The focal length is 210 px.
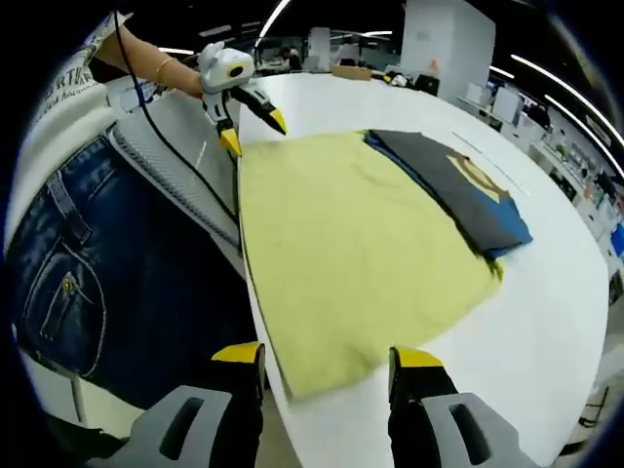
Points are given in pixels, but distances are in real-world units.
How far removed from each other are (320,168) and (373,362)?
238 millimetres

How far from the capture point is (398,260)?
175 millimetres

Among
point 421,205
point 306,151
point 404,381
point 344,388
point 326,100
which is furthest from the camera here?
point 326,100

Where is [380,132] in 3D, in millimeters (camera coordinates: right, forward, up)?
(113, 340, 225)

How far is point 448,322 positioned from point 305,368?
117mm

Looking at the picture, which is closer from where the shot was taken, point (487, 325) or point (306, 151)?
point (487, 325)

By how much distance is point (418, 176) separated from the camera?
267mm

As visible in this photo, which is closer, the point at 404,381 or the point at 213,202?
the point at 404,381

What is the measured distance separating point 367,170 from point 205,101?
267mm

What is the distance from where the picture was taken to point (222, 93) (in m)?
0.224

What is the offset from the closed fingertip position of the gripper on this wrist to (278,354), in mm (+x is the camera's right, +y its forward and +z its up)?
(-42, 5, -20)

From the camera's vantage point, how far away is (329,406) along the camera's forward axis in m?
0.110

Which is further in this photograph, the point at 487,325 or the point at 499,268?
the point at 499,268

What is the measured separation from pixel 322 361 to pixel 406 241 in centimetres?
13.2

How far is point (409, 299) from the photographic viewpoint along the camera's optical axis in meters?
0.153

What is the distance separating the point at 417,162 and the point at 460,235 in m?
0.151

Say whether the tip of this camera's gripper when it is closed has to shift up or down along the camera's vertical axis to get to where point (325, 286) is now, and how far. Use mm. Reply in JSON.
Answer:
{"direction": "up", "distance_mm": 26}

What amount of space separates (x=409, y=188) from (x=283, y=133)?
0.226 m

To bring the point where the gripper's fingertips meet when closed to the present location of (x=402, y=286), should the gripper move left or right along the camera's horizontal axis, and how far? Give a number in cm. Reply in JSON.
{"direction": "right", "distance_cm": 5.5}

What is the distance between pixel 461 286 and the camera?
15.6 centimetres

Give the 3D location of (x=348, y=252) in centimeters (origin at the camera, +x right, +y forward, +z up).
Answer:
(2.4, 18.3, -0.2)

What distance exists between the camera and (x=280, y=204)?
0.733ft

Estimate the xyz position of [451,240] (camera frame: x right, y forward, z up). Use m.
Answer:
(0.141, 0.193, 0.010)

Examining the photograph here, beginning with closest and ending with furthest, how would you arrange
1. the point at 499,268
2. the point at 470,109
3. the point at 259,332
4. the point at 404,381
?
1. the point at 404,381
2. the point at 259,332
3. the point at 499,268
4. the point at 470,109

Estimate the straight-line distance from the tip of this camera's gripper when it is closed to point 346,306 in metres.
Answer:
0.029

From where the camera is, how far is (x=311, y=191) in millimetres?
235

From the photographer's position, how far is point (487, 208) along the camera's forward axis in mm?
233
